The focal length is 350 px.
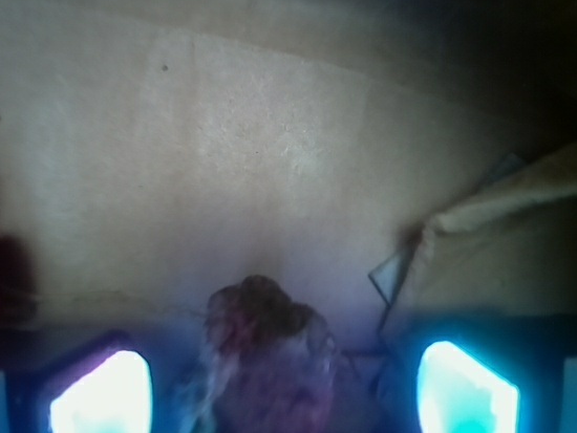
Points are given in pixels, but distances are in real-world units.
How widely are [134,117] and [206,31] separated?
25 mm

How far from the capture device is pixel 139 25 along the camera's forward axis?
0.239 ft

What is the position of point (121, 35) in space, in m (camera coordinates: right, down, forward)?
(-0.036, -0.040, 0.073)

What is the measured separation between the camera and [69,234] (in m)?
0.072

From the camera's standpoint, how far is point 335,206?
0.080 meters

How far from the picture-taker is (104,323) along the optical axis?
0.072 metres

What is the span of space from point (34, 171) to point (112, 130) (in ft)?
0.064

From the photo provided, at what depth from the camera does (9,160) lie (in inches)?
2.74

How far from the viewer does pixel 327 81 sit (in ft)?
0.258

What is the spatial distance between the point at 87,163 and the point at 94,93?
15 mm

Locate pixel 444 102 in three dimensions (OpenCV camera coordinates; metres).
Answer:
(0.036, -0.027, 0.082)

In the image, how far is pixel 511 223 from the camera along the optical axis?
0.082 m

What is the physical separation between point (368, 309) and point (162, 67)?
0.235ft

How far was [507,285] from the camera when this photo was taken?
8.4cm

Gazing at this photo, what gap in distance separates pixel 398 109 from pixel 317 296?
4.7 centimetres

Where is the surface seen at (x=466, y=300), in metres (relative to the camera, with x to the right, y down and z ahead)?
(0.043, 0.020, 0.083)

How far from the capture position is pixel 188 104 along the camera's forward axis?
0.075m

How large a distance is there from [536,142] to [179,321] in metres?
0.094
